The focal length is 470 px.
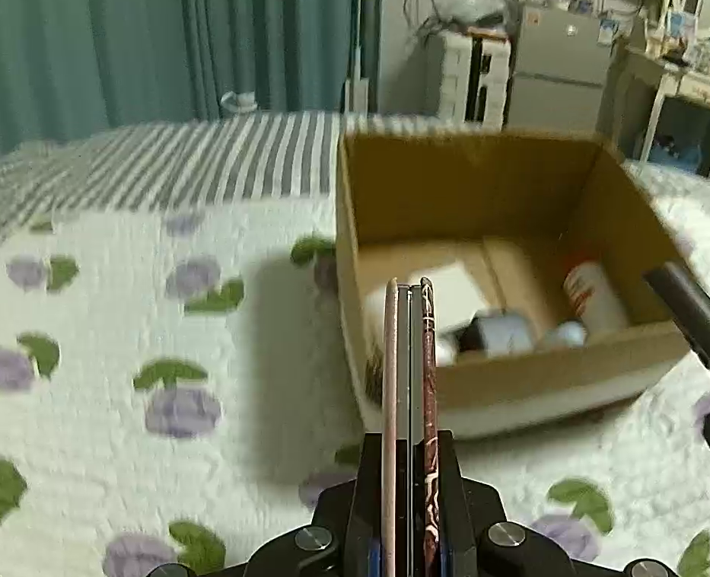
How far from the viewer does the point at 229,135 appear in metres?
0.533

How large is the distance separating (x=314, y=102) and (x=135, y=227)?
6.421ft

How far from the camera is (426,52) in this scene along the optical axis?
178.4cm

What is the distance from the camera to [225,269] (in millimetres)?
366

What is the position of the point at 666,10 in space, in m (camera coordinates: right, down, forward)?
(1.342, -1.310, 1.490)

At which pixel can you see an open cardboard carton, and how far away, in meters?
(582, 363), 0.215 meters

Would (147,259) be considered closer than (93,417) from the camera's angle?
No

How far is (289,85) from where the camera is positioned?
2.108m

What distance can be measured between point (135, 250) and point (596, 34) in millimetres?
1819

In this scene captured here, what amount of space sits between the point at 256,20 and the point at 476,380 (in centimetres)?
220.5

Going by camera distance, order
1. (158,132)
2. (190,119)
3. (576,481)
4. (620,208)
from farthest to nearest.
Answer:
(190,119)
(158,132)
(620,208)
(576,481)

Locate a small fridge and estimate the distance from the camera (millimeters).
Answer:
[555, 66], 1552 millimeters

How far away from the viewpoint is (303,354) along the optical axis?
31.7cm

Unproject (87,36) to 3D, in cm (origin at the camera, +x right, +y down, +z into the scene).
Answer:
(-86.9, -81.1, 115.9)

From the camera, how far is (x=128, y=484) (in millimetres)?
232

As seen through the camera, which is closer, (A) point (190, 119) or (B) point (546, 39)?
(B) point (546, 39)

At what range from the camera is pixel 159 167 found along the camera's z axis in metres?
0.485

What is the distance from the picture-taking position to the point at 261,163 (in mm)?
464

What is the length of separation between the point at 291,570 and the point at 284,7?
2.275 metres
